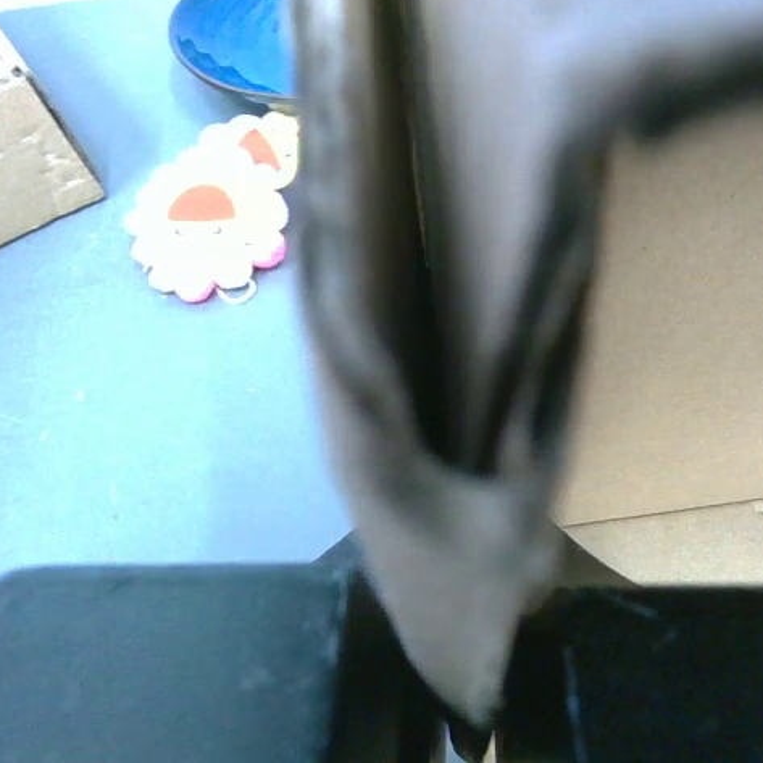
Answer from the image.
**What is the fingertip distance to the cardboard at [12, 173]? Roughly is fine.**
Approximately 0.25 meters.

